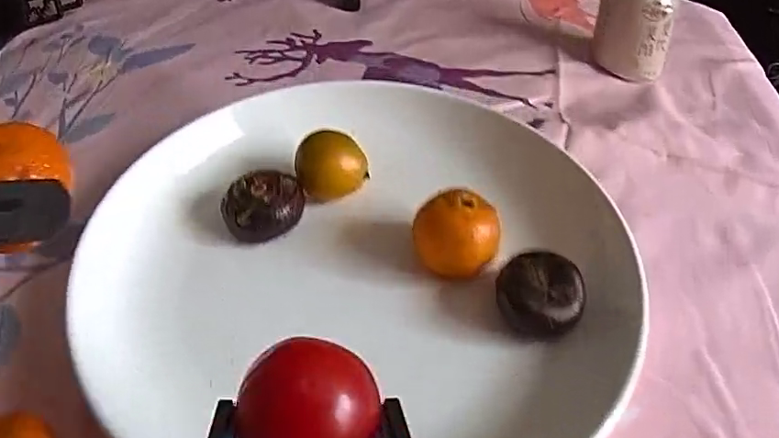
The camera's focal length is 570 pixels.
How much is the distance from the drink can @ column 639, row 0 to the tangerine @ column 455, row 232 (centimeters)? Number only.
28
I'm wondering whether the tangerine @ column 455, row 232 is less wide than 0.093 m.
yes
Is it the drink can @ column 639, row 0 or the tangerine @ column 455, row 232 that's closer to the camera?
tangerine
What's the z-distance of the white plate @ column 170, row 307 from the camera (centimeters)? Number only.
26
